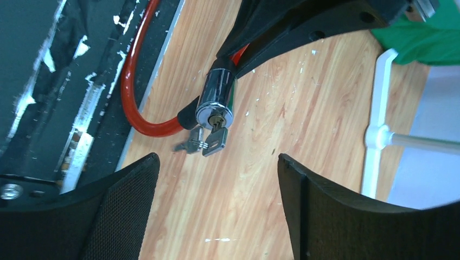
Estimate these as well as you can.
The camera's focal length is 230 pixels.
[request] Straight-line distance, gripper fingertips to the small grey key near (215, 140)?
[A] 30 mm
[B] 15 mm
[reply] B
